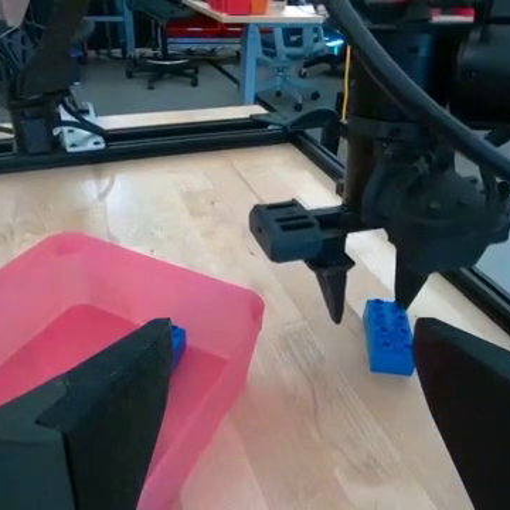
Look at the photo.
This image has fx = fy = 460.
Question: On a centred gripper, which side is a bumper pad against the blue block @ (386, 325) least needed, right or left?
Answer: left

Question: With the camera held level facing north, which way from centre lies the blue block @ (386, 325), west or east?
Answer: east

